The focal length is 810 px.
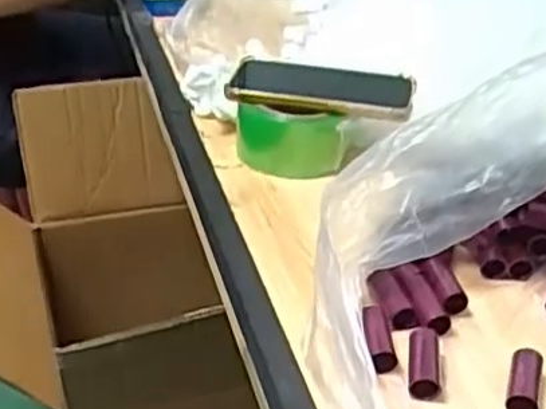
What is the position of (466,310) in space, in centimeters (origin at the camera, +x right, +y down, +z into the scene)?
(13.8, 7.6, 57.4)

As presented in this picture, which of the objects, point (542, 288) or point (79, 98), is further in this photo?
point (79, 98)

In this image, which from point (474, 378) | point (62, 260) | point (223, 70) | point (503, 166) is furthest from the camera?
point (62, 260)

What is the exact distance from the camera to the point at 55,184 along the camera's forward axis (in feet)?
3.398

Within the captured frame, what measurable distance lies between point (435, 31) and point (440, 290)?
0.655 metres

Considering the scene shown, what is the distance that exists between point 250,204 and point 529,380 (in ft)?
0.890

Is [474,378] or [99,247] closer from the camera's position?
[474,378]

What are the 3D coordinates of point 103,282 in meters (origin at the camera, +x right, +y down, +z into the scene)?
(-0.227, 0.105, 1.095)

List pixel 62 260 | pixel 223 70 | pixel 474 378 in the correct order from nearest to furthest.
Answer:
1. pixel 474 378
2. pixel 223 70
3. pixel 62 260

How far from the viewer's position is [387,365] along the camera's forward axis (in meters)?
0.519

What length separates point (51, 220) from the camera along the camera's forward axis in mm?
1041

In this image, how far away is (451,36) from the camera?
46.46 inches

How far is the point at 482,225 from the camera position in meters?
0.590

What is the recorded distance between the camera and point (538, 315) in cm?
57.8

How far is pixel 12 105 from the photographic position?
3.090 ft

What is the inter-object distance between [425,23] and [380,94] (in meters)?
0.431

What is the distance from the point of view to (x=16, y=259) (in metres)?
0.936

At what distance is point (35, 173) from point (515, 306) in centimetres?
64.3

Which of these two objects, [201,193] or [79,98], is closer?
[201,193]

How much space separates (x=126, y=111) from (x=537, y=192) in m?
0.564

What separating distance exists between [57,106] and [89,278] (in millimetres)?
243

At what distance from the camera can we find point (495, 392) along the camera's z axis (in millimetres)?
507

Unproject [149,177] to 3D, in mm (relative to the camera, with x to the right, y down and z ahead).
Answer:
(-160, -35, 1062)
